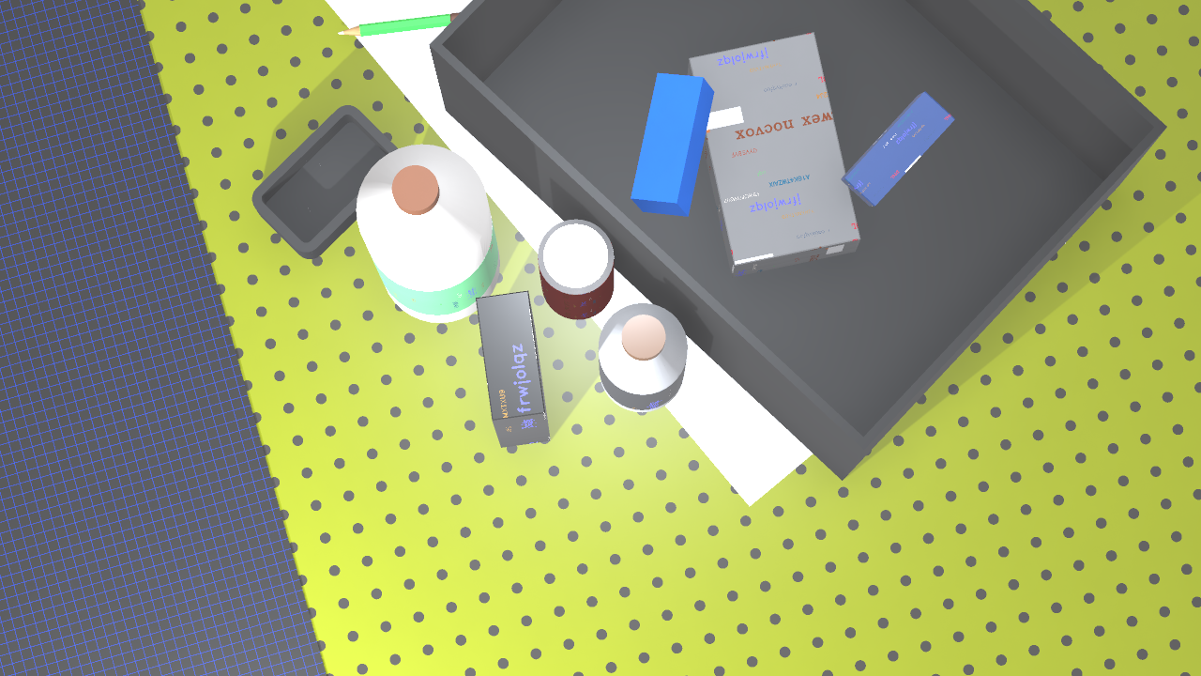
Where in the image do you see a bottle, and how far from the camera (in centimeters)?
(429,232), 221.3 centimeters

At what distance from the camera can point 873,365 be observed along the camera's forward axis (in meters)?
2.470

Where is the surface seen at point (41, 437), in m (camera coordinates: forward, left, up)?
(3.160, 0.522, -0.093)

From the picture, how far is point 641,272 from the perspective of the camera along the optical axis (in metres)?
2.387

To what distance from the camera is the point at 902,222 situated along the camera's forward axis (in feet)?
8.149

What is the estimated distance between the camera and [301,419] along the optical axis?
2.470 m

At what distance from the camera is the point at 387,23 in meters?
2.500

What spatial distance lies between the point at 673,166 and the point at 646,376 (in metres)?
0.166

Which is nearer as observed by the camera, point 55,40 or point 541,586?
point 541,586

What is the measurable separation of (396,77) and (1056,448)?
55.7 cm

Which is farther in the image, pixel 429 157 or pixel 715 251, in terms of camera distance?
pixel 715 251

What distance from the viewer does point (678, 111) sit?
2411mm

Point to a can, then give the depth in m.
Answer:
(576, 268), 2.348 m

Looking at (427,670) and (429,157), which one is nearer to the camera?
(429,157)

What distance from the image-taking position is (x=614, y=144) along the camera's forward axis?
8.178 feet

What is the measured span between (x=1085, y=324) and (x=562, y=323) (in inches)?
15.07

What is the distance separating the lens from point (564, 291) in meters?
2.349

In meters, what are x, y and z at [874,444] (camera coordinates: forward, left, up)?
(2.416, -0.196, -0.076)

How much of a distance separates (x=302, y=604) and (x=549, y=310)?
2.459 feet
